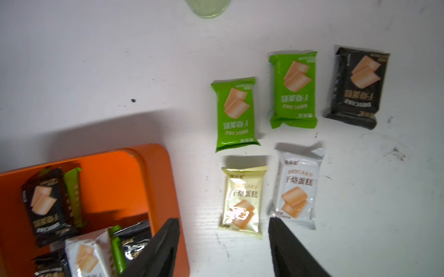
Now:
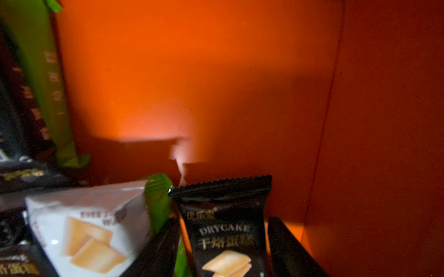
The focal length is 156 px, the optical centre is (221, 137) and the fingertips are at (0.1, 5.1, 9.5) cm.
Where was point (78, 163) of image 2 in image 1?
[82, 224]
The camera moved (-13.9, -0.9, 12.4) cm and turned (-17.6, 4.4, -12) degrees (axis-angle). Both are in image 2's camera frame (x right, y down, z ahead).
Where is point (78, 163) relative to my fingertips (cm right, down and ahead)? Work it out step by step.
Same point in image 1: (82, 224)
Lens distortion: small, but non-square pixels can throw off triangulation
Depth ≈ 8.4 cm
Right of the camera = (x - centre x) × depth / focal length = (78 - 221) × 8.4 / 156 = -7.7 cm
Down from the camera = (y - centre y) × depth / focal length = (163 - 137) × 8.4 / 156 = 1.4 cm
Offset = (right, down, depth) - fingertips = (-7.7, 1.4, 8.4) - (0.1, 5.1, 9.5) = (-7.8, -3.7, -1.1) cm
Between the fingers? no
